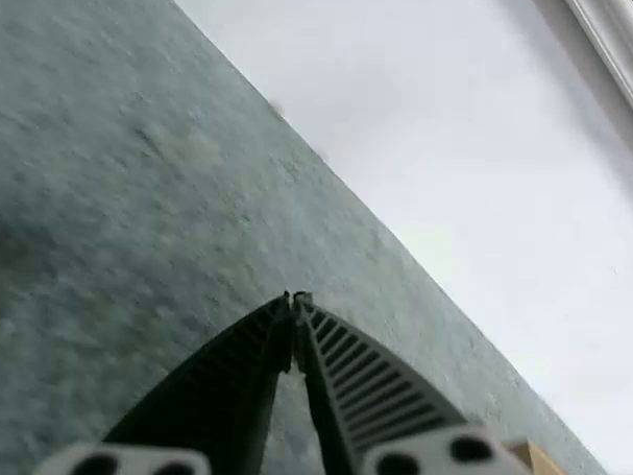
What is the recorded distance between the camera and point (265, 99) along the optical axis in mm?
430

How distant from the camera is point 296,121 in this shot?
1.456 ft

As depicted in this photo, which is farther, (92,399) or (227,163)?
(227,163)

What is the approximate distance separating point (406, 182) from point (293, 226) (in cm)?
15.2

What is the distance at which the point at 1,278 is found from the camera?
182mm

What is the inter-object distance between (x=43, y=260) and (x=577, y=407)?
0.603m

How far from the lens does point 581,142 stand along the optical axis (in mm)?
412

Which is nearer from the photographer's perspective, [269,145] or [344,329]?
[344,329]

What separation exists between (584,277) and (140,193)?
1.423ft

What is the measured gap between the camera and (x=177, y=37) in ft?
1.224

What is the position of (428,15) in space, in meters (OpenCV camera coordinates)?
(0.089, -0.178, 0.380)

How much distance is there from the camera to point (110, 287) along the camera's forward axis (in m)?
0.215

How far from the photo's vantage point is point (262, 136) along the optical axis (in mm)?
392

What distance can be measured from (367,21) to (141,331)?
306 millimetres

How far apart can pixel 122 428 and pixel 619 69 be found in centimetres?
41.6

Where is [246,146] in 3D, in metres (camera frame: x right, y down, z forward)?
(-0.054, -0.070, 0.366)

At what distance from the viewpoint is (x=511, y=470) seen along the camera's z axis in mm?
70

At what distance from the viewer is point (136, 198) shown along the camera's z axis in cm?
25.5

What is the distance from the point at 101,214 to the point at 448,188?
0.324 m

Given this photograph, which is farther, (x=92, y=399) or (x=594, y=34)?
(x=594, y=34)

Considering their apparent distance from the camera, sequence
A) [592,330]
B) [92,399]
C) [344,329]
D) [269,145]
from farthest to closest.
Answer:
[592,330], [269,145], [92,399], [344,329]

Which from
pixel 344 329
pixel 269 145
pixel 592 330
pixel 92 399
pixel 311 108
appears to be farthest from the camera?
pixel 592 330

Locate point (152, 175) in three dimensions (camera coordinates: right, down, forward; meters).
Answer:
(-0.095, -0.036, 0.273)
